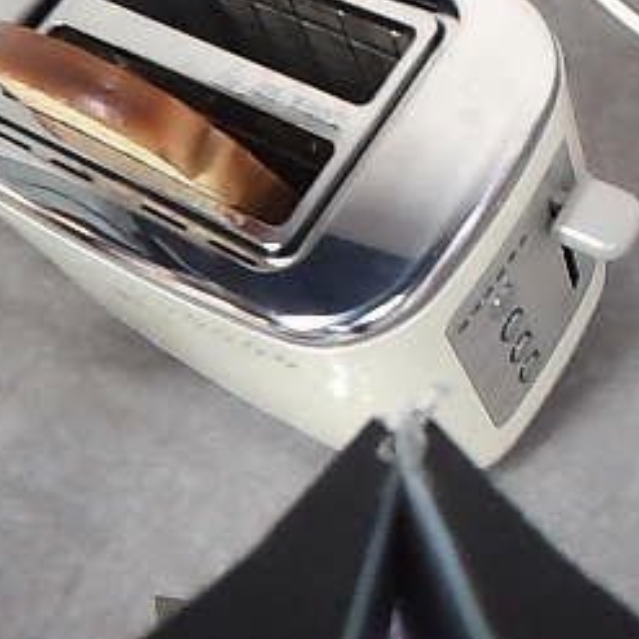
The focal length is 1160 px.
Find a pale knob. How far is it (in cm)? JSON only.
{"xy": [596, 218], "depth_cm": 40.7}
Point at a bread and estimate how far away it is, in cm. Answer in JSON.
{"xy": [143, 125], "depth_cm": 35.4}
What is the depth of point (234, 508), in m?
0.532
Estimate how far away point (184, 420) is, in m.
0.559
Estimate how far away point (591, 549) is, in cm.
48.8
